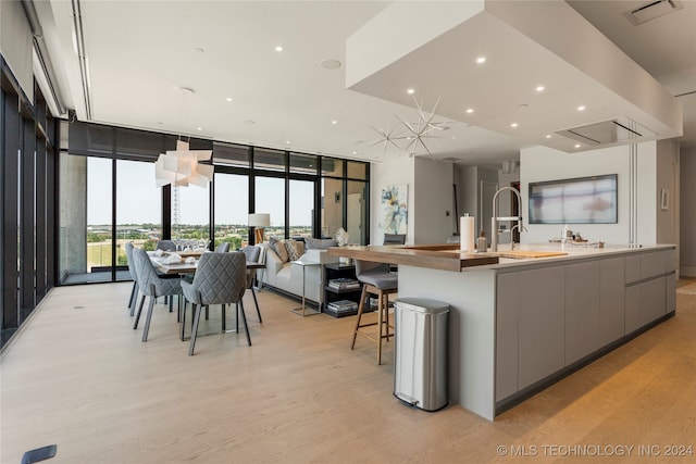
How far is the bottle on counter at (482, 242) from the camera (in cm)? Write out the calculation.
Endpoints: (482, 230), (482, 252)
Physical span ≈ 16.0 cm
Span in the image = 252 − 230 = 22 px
Focal length ≈ 360 px
Depth = focal length × physical span ÷ span in the image = 360 × 16.0 ÷ 22 = 261.8 cm
